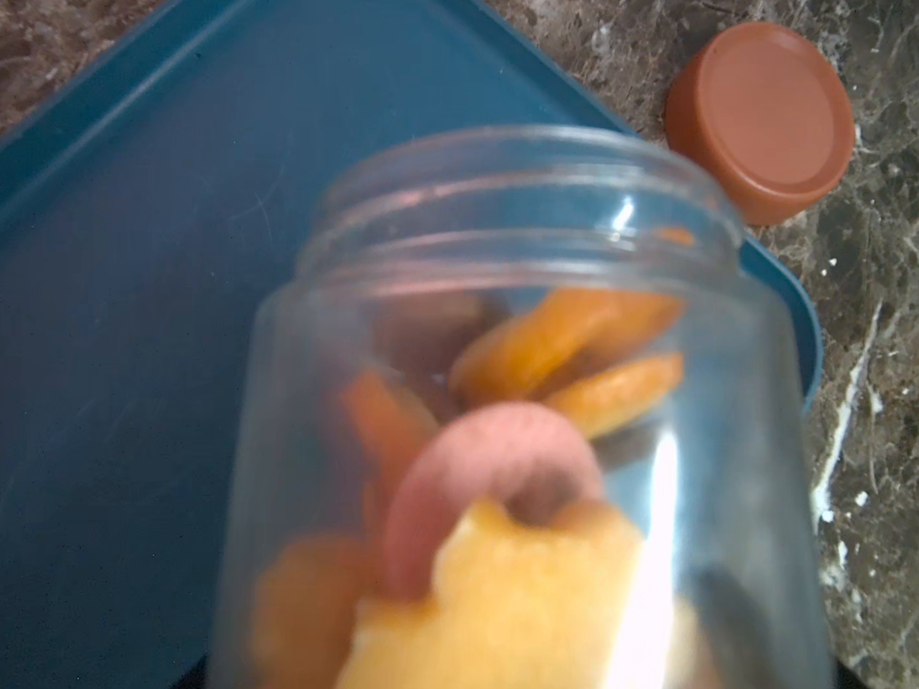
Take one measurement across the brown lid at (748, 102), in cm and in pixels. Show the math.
Actual size: about 8.0 cm
Edges: (699, 53), (834, 186)
Size in pixels = sqrt((834 - 699)^2 + (186 - 53)^2) = 190 px
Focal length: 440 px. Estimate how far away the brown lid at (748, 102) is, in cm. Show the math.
Depth = focal length * actual size / size in pixels = 440 * 8.0 / 190 = 18.5 cm
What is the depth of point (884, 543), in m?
0.192
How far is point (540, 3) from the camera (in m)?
0.195
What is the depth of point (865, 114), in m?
0.228
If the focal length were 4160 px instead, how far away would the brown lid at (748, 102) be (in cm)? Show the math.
Depth = focal length * actual size / size in pixels = 4160 * 8.0 / 190 = 175.2 cm
